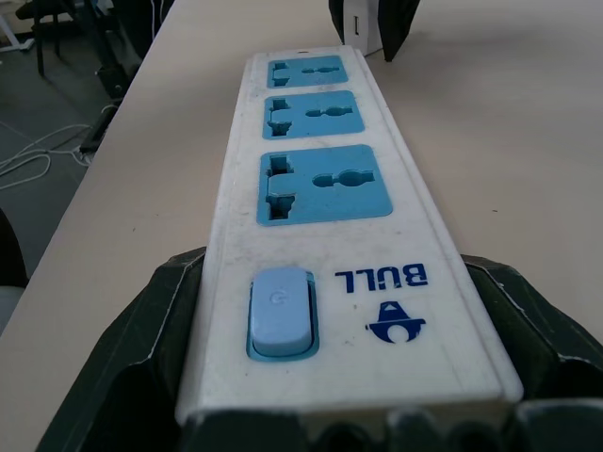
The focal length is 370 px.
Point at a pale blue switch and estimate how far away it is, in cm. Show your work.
Pixel: (279, 312)
Opposite edges: (277, 269), (282, 355)
Apparent size = sqrt((282 - 277)^2 + (355 - 269)^2) = 86 px
Actual size: about 1.6 cm
Distance from the camera = focal length * actual size / apparent size = 370 * 1.6 / 86 = 6.9 cm
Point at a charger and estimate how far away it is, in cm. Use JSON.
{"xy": [357, 20], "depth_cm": 22.3}
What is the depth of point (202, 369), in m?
0.062
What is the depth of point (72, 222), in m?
0.155
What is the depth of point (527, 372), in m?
0.063
